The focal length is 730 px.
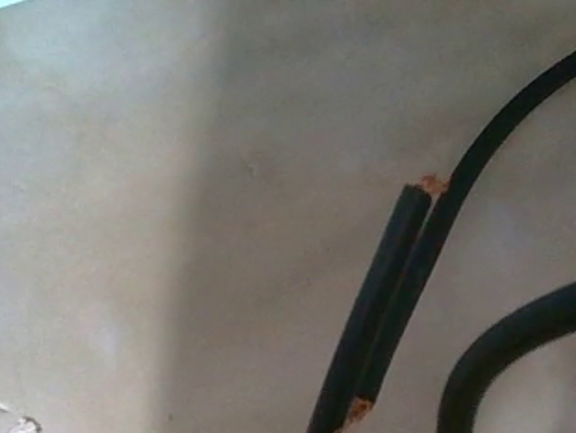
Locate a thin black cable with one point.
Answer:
(375,295)

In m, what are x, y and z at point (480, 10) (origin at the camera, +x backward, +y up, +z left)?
(-0.113, 0.031, -0.029)

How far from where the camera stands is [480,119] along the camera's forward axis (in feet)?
0.354

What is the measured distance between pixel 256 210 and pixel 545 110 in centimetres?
4.5

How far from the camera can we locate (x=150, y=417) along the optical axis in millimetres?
94

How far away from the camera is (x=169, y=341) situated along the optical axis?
0.097 meters

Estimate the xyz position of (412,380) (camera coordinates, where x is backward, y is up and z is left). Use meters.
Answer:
(-0.097, -0.022, -0.017)

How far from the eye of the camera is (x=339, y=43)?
11.0 centimetres

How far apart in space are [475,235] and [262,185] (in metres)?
0.031

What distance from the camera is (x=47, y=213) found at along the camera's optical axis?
101mm

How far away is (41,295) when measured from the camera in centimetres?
9.8

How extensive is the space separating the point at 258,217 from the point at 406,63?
32mm

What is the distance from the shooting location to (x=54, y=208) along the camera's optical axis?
101 mm

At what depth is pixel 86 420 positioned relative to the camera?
0.094 metres
